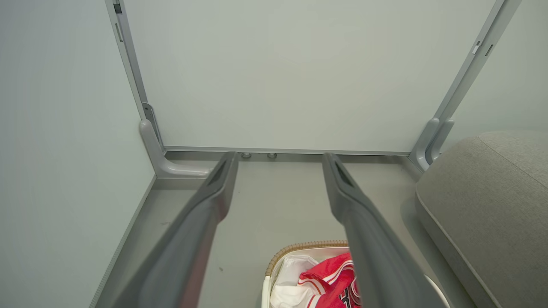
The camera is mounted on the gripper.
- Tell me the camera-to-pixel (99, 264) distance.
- 36.6 centimeters
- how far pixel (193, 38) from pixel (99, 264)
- 53.3 centimeters
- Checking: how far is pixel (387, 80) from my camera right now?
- 64.2 centimeters
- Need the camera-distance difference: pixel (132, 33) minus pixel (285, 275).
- 10.2 centimeters
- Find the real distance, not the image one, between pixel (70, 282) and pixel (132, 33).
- 53.2 centimeters
